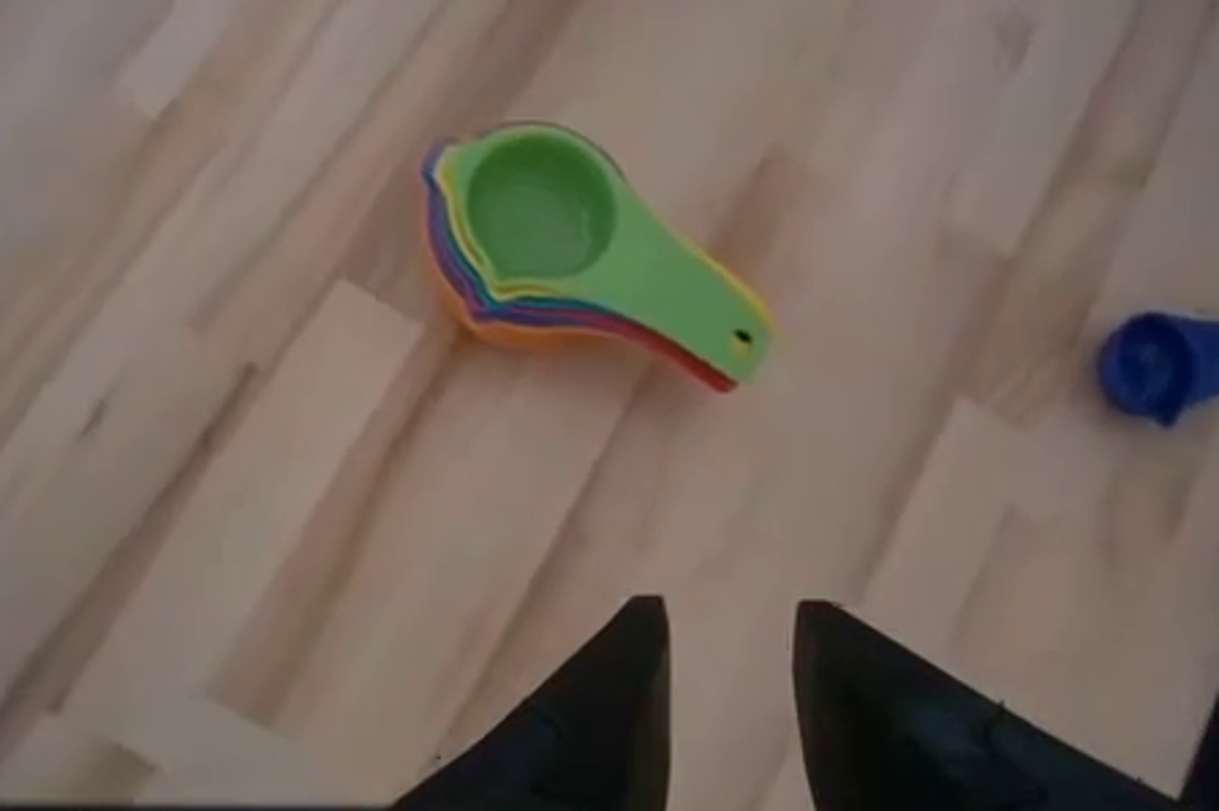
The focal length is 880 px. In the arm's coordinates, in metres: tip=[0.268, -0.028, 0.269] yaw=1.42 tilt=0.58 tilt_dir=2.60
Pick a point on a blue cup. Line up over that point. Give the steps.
Blue cup: pixel (1176, 360)
Going straight down, the gripper lands at: (532, 656)
Offset right in the picture ~ 0.316 m
Offset up in the picture ~ 0.147 m
Picture right, in the arm's axes = (cos(yaw), sin(yaw)) = (cos(1.42), sin(1.42)) = (0.150, 0.989)
Picture up, in the arm's axes = (-sin(yaw), cos(yaw)) = (-0.989, 0.150)
Move = offset right * picture right + offset up * picture up = 0.316 * (0.150, 0.989) + 0.147 * (-0.989, 0.150) = (-0.098, 0.335) m
Goal = tip + move = (0.268, -0.028) + (-0.098, 0.335) = (0.170, 0.307) m
Length of the move = sqrt((-0.098)**2 + 0.335**2) = 0.349 m
Lined up already (within 0.02 m)? 0.349 >= 0.02, so no
